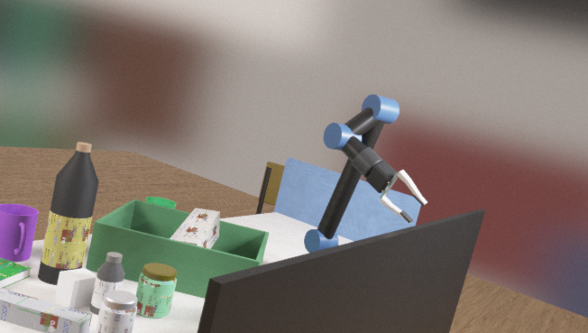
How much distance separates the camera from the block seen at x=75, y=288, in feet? 3.9 ft
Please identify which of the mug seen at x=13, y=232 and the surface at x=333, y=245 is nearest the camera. the mug seen at x=13, y=232
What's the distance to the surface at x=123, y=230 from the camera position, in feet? 4.6 ft
